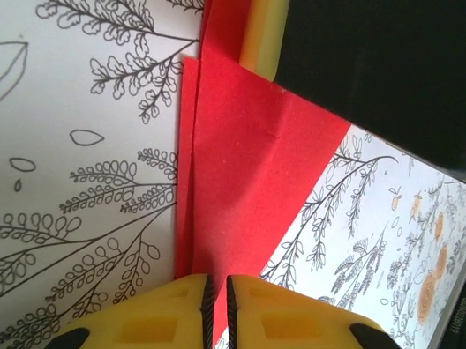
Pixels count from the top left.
Report the red paper at 264,145's offset above or below the gripper's aim line in the gripper frame. (in millimetres) No need to be exact. Answer: 31 millimeters up.
Looking down from my wrist, is the red paper at 264,145 off to my left? Answer: No.
What's the remaining forward stroke to the red paper at 264,145? (in millimetres) No need to be exact. Answer: Roughly 27 millimeters.
